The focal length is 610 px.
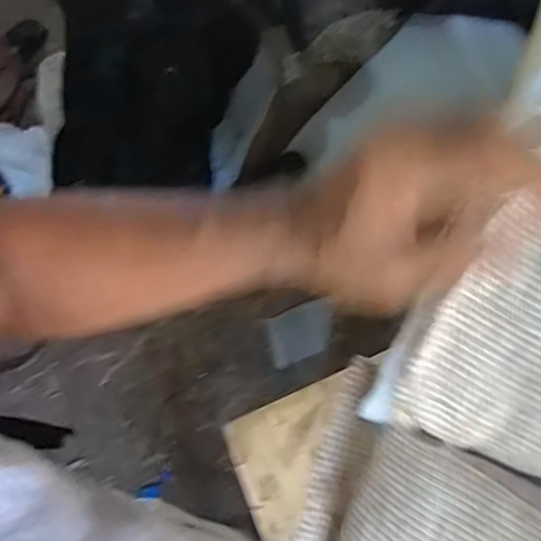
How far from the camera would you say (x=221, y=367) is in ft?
4.764

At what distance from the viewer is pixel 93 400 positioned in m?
1.451

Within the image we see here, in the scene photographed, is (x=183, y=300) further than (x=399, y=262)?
Yes

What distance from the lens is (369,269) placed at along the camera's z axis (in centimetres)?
29.6

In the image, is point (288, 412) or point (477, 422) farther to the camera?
point (288, 412)

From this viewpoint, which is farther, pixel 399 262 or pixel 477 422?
pixel 477 422

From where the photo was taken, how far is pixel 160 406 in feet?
4.697

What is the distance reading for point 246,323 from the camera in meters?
1.495

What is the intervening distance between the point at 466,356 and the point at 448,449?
68 millimetres

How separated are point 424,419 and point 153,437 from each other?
1112 mm

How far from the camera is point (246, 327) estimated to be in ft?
4.882

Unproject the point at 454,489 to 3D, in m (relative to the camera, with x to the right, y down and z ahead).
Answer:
(0.118, 0.142, 0.380)

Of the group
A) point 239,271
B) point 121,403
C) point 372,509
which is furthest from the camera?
point 121,403

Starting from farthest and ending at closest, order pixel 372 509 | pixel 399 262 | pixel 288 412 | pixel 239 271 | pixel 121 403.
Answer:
pixel 121 403
pixel 288 412
pixel 372 509
pixel 239 271
pixel 399 262

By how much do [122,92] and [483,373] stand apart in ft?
3.175

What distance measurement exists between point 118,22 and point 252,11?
252 mm

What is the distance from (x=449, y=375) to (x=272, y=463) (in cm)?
53.2

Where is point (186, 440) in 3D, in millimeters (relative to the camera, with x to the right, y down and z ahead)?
(-182, 378, 1377)

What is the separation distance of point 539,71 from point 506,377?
0.191 m

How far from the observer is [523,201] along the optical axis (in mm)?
351

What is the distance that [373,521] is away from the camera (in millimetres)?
396

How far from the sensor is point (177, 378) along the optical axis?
1.460m

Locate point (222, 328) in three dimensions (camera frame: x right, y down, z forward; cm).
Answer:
(-11.3, 14.3, 149.8)
